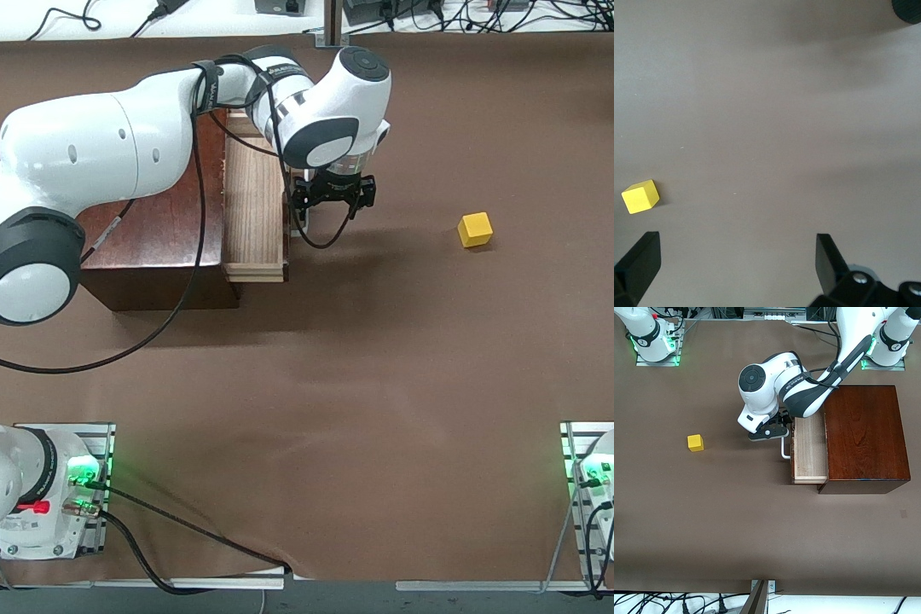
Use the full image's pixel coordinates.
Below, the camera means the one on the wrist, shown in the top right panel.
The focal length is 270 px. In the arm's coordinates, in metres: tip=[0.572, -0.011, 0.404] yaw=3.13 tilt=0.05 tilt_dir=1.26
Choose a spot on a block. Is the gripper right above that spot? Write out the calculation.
Block: pixel (641, 196)
Spot straight below the gripper: (754, 140)
Error right in the image ≈ -0.230 m
Error up in the image ≈ -0.104 m
Image right, in the arm's axes = (cos(yaw), sin(yaw)) = (cos(3.13), sin(3.13)) = (-1.000, 0.012)
Image up, in the arm's axes = (-sin(yaw), cos(yaw)) = (-0.012, -1.000)
Move = error right * image right + error up * image up = -0.230 * (-1.000, 0.012) + (-0.104) * (-0.012, -1.000) = (0.231, 0.101) m
Target = tip + move = (0.572, -0.011) + (0.231, 0.101) = (0.803, 0.090) m
Length of the move = sqrt(0.231^2 + 0.101^2) = 0.252 m
Lined up (within 0.02 m)? 0.252 >= 0.02, so no
